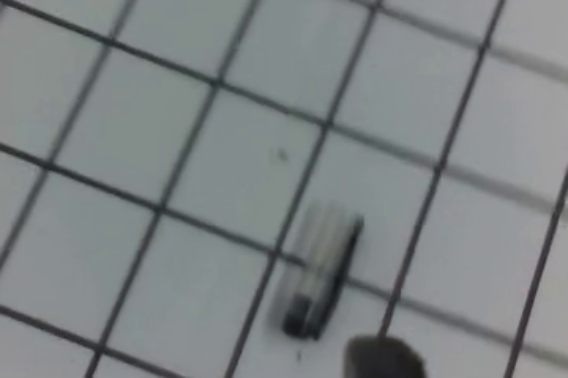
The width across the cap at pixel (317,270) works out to 19 millimeters.
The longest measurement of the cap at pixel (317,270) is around 48 millimeters.
